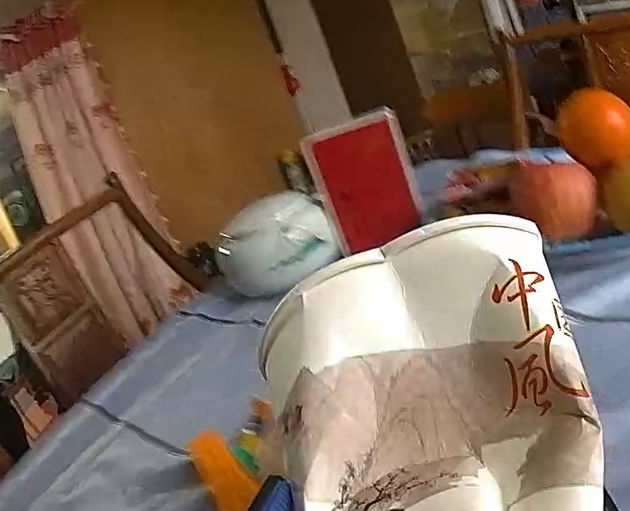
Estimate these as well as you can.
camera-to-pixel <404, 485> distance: 9 cm
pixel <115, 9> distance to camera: 191 cm
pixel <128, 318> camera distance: 195 cm
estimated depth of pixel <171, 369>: 50 cm
